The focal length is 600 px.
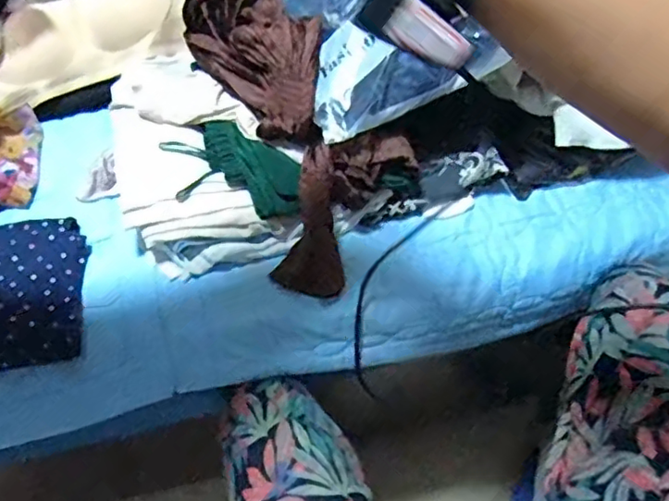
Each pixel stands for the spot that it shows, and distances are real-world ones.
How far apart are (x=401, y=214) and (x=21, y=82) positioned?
0.531m

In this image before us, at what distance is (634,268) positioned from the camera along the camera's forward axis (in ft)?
2.215

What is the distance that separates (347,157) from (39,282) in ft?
1.135

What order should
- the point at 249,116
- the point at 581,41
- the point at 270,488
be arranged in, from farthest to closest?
1. the point at 249,116
2. the point at 270,488
3. the point at 581,41

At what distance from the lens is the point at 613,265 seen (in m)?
0.687

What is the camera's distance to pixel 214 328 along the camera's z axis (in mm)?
629

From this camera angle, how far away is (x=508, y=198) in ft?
2.326

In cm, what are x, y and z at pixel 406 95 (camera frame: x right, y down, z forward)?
(7.2, -15.8, 61.6)

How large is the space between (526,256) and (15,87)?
67.8 cm

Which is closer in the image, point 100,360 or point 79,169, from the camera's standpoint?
point 100,360

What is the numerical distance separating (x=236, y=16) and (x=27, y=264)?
1.186 feet

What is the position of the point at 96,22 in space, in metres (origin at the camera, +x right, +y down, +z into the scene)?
(-0.316, -0.303, 0.770)

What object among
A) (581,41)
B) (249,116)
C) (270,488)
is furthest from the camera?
(249,116)

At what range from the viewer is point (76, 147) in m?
0.744

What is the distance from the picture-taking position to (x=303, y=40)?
2.140ft

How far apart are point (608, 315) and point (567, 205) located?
128mm

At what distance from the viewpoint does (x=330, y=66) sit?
0.634 m

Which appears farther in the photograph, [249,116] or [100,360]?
[249,116]

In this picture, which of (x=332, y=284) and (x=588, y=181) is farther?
(x=588, y=181)

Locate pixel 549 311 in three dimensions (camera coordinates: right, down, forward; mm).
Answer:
(235, 67, 689)

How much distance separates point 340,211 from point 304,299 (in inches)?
4.20

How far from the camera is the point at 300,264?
2.087 ft

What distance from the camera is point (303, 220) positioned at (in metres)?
0.635
